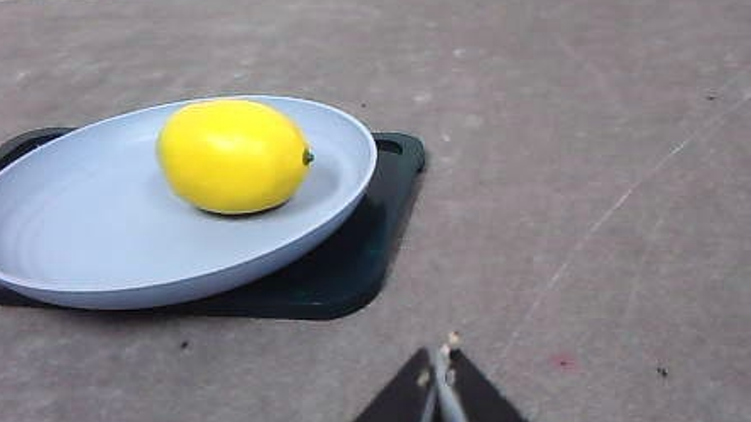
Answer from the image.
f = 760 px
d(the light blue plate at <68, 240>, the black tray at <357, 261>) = 15 cm.
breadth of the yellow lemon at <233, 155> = 7 cm.
